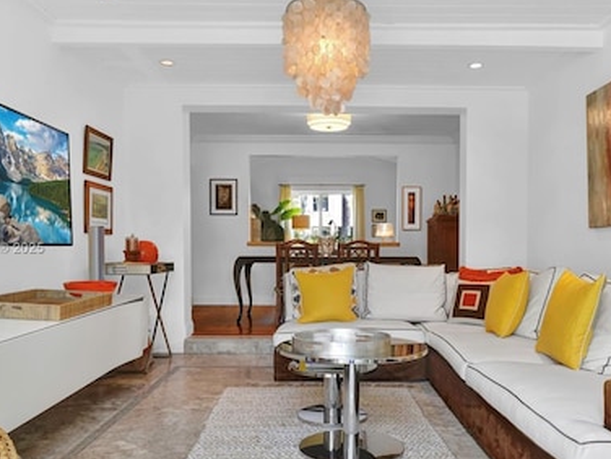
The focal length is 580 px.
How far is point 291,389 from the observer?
12.9 feet

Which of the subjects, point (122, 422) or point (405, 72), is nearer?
point (122, 422)

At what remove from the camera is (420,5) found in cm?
347

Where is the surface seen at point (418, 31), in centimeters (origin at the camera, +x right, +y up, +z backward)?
(75, 129, -380)

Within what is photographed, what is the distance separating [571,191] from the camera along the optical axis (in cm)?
425

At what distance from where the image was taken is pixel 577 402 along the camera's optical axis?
2.03 m

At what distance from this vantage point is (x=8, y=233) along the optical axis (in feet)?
11.1

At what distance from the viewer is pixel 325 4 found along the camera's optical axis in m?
2.75

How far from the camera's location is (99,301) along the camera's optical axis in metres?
3.47

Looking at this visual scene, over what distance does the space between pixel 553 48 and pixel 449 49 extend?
68 cm

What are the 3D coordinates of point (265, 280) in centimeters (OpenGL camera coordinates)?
(-56, -75, -851)

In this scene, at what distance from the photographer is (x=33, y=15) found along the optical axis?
3.72 m

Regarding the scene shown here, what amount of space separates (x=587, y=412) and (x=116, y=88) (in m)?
4.53

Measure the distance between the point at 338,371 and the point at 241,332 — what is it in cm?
292

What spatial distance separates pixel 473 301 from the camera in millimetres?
4172

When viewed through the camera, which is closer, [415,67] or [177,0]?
[177,0]

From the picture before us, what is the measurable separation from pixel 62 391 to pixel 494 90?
423 centimetres

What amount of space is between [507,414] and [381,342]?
0.71 m

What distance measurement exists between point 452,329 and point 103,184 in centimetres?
296

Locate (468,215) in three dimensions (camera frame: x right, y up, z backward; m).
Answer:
(1.50, 0.13, -5.20)

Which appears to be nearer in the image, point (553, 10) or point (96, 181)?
point (553, 10)
